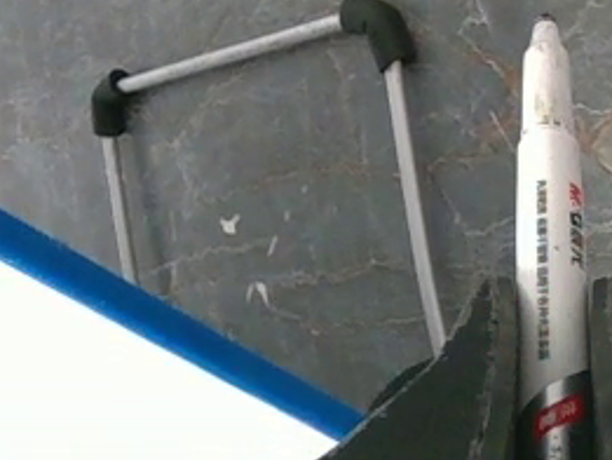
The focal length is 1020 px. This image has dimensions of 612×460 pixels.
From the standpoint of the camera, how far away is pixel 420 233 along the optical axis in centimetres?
27.3

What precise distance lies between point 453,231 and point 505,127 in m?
0.03

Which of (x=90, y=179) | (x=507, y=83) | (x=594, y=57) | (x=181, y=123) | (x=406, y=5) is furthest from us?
(x=90, y=179)

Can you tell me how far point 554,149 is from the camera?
0.14m

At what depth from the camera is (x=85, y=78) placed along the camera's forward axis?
403 millimetres

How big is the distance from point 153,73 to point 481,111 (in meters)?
0.14

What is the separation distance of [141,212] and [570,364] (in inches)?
11.66

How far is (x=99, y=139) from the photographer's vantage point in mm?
403

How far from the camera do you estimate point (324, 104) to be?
298 millimetres

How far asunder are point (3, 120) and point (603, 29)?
1.002 ft

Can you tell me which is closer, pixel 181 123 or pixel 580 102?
pixel 580 102

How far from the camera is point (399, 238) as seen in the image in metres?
0.28

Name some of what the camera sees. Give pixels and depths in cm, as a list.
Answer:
- white-barrelled marker [542, 200]: 13.1 cm

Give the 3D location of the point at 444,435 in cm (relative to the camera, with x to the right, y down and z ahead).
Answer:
(1.2, 1.8, 8.8)

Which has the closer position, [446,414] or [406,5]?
[446,414]

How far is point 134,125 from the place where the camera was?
38.2 cm

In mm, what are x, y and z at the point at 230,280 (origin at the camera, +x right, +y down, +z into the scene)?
(-22, 16, 351)

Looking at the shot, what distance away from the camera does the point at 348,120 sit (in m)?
0.29
